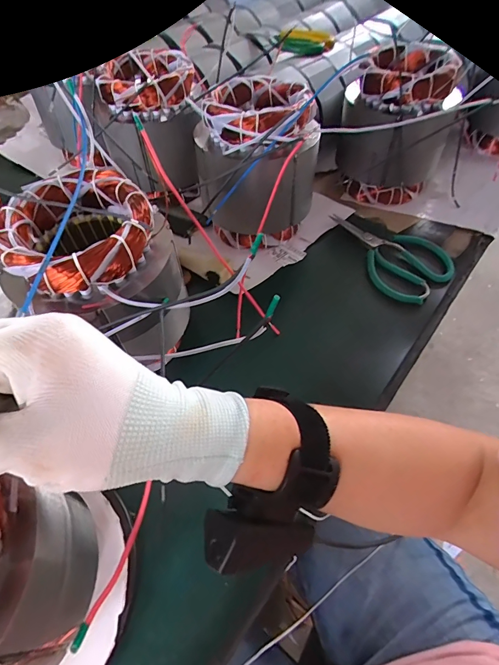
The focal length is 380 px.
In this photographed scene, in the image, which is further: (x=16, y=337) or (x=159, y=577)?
(x=159, y=577)

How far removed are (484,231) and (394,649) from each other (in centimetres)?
57.4

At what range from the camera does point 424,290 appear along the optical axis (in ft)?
1.651

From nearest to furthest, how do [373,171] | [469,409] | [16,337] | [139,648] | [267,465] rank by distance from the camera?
1. [16,337]
2. [267,465]
3. [139,648]
4. [373,171]
5. [469,409]

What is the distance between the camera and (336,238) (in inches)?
22.30

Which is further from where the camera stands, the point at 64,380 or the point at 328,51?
the point at 328,51

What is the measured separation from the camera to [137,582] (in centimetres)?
31.3

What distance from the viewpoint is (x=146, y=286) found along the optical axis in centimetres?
34.0

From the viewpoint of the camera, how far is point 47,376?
0.513ft

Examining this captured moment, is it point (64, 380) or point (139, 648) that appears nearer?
point (64, 380)

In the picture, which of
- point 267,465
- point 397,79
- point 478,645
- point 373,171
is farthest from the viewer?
point 373,171

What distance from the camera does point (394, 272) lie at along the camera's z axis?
1.723 feet

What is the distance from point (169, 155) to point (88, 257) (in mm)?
346

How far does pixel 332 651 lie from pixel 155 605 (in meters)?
0.281

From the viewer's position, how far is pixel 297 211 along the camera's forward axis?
0.516 meters

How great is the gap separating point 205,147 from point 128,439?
16.92 inches

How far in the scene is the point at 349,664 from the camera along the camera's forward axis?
429 mm

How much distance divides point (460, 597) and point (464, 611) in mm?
18

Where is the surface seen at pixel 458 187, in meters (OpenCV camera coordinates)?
(0.419, -0.290, 0.761)

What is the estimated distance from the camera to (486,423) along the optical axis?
123.6 cm

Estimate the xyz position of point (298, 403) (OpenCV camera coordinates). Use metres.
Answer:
(0.030, 0.045, 0.237)

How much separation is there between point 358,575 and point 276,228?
472 millimetres

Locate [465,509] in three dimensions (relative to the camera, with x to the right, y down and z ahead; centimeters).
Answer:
(14.4, 11.8, 25.3)
